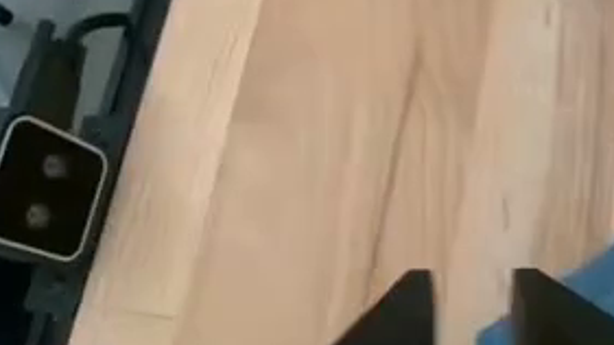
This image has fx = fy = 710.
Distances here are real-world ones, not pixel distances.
* **the point at (199, 343) to the point at (331, 27) dist:** 0.120 m
* **line length the point at (320, 84) to the point at (186, 252):** 0.075 m
* **the point at (199, 343) distance from viewpoint:** 0.242 m
* **the point at (320, 84) z distance from camera:** 0.255 m
* **the point at (29, 221) depth estimate:** 0.246 m
